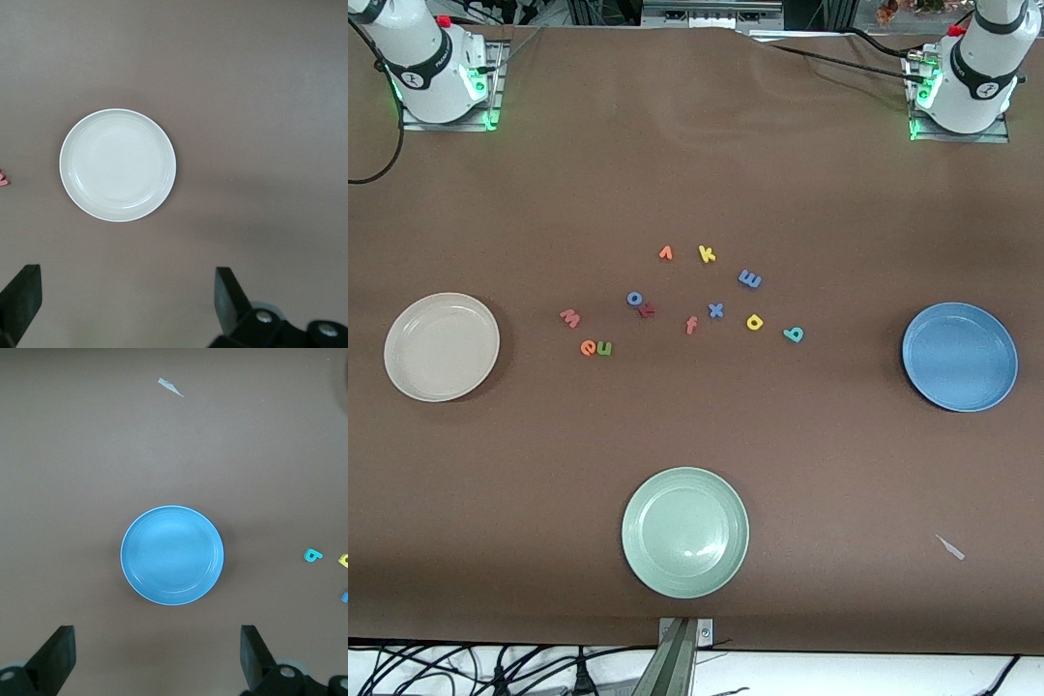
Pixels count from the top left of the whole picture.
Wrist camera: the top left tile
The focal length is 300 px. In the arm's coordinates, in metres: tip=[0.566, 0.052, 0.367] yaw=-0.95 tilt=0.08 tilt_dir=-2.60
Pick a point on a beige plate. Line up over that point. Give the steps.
Beige plate: at (118, 165)
Spot straight below the gripper: (143, 159)
Error right in the picture ≈ -0.043 m
Error up in the picture ≈ -0.011 m
Picture right, in the arm's axes = (cos(yaw), sin(yaw)) = (cos(-0.95), sin(-0.95)) = (0.582, -0.813)
Picture up, in the arm's axes = (-sin(yaw), cos(yaw)) = (0.813, 0.582)
Move = error right × picture right + error up × picture up = -0.043 × (0.582, -0.813) + (-0.011) × (0.813, 0.582) = (-0.034, 0.029) m
Target = tip + move = (0.566, 0.052) + (-0.034, 0.029) = (0.532, 0.081) m
Distance to move = √((-0.034)² + 0.029²) = 0.045 m
Lined up to begin with (within 0.02 m)? 0.045 ≥ 0.02, so no
